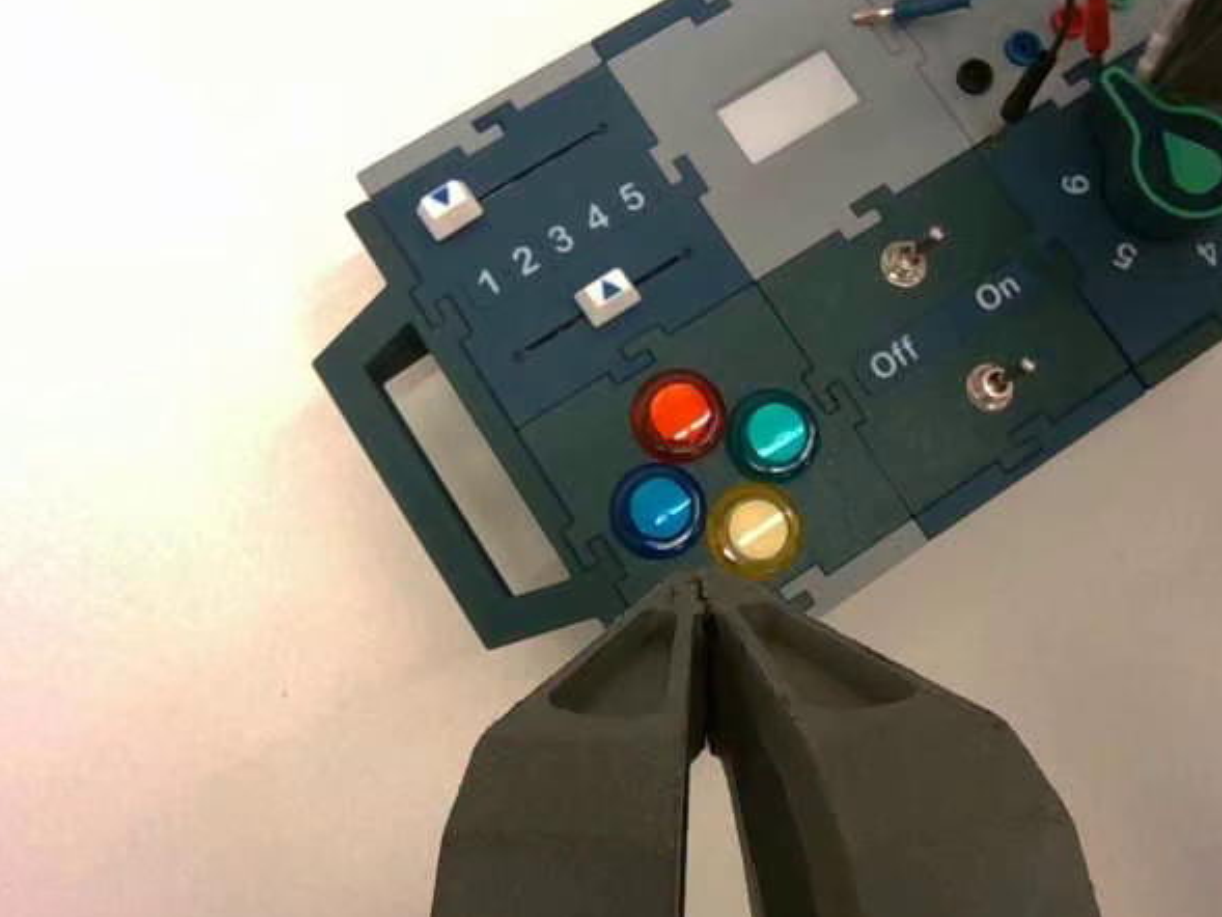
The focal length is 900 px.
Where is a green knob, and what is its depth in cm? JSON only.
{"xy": [1175, 148], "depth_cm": 31.2}
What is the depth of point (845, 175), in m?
0.328
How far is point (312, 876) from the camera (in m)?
0.365
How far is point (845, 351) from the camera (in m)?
0.318
